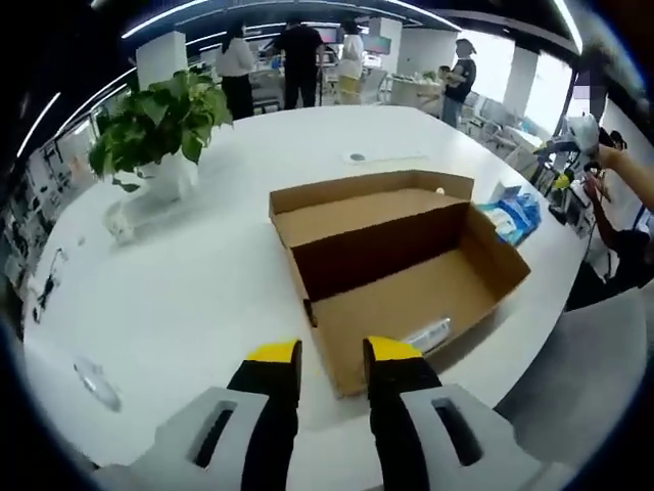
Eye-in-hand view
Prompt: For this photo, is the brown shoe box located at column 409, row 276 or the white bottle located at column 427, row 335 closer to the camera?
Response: the white bottle

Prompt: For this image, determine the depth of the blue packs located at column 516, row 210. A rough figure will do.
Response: 0.37 m

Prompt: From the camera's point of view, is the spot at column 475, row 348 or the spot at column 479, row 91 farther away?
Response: the spot at column 479, row 91

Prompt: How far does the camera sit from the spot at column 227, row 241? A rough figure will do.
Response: 0.34 m

